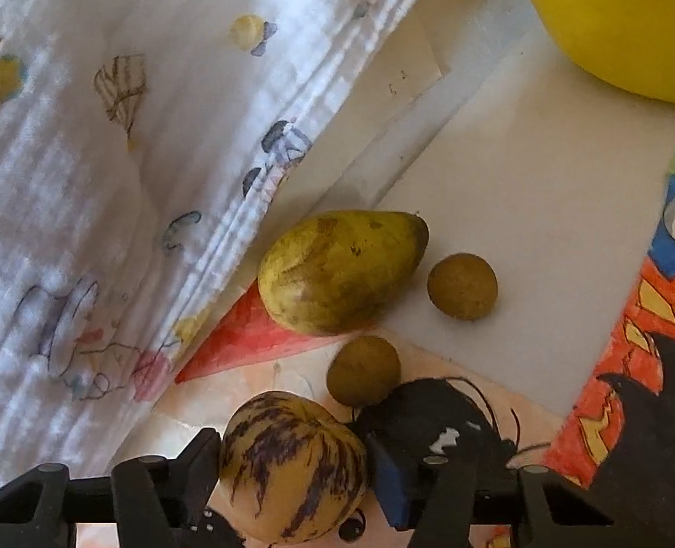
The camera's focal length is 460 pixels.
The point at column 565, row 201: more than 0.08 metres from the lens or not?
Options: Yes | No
Yes
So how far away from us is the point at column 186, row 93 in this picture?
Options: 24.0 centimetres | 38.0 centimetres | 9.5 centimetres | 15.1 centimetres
15.1 centimetres
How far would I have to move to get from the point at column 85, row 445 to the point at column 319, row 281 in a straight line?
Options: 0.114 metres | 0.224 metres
0.114 metres
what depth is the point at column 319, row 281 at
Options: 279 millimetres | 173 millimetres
173 millimetres
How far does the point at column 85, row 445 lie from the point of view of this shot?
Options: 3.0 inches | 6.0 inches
6.0 inches
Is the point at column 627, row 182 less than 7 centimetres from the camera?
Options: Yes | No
No
